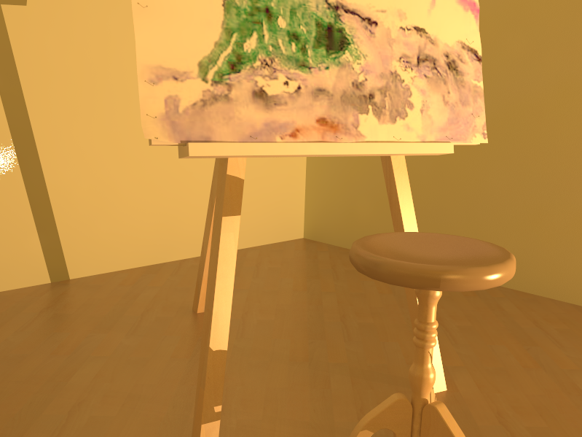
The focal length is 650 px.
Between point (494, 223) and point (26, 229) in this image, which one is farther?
point (494, 223)

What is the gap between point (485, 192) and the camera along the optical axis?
3.08 m

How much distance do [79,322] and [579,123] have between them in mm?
2192

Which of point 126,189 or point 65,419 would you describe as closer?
point 65,419

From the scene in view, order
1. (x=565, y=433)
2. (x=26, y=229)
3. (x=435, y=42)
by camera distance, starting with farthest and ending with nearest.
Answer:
(x=26, y=229) > (x=435, y=42) > (x=565, y=433)

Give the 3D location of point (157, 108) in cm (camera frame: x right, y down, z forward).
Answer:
(-29, -24, 145)

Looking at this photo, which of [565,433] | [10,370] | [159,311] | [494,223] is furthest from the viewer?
[494,223]

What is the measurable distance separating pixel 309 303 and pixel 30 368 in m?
1.14

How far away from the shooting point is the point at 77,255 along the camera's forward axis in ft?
9.81

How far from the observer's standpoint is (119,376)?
1975 mm

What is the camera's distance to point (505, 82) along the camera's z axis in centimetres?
295

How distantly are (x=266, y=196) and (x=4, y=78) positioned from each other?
155 cm

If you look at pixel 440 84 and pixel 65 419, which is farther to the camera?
pixel 440 84

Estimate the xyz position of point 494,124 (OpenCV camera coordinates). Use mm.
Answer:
(958, -443, 3016)

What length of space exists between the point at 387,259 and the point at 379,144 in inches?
21.9

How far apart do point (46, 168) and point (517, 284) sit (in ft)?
7.19

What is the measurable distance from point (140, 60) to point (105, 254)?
1.81 m

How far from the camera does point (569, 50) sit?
2731 mm

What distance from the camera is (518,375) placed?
2052 mm

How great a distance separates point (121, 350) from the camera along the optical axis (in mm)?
2178

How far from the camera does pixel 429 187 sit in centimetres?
331

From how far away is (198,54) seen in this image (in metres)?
1.50

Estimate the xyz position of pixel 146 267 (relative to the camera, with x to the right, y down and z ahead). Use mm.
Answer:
(-716, 242, 3225)
